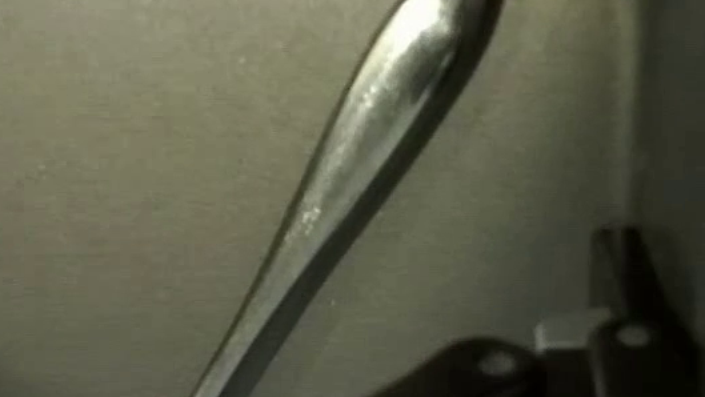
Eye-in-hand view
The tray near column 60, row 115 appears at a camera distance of 0.190 metres.
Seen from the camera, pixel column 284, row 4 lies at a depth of 0.166 metres.
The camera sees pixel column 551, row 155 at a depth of 0.167 metres.
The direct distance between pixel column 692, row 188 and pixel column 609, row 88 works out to 0.034 metres.
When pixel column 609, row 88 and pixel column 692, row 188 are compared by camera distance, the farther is pixel column 609, row 88.
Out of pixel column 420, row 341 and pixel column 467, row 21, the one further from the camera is pixel column 420, row 341.
